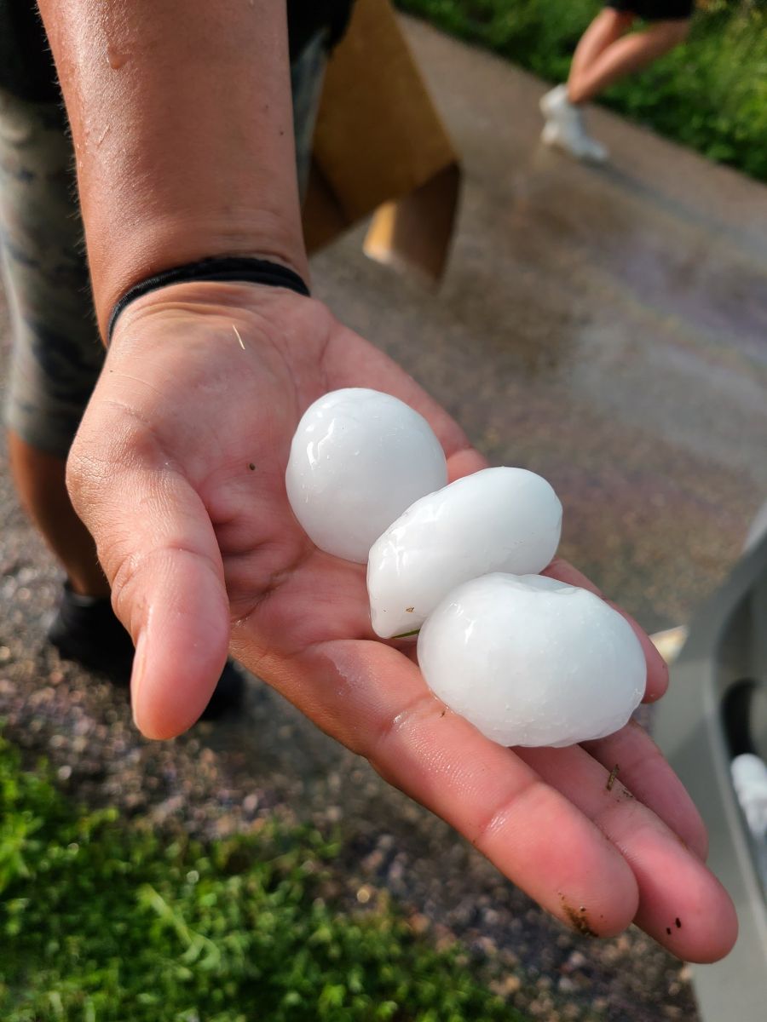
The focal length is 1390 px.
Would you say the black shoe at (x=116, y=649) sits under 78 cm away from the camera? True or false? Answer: false
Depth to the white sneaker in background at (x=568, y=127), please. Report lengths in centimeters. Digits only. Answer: 335
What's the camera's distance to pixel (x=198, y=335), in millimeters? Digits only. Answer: 1286
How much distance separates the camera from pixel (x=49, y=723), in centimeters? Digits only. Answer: 172
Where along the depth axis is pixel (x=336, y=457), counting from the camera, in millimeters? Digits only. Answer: 1315
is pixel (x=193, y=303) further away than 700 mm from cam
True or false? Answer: true
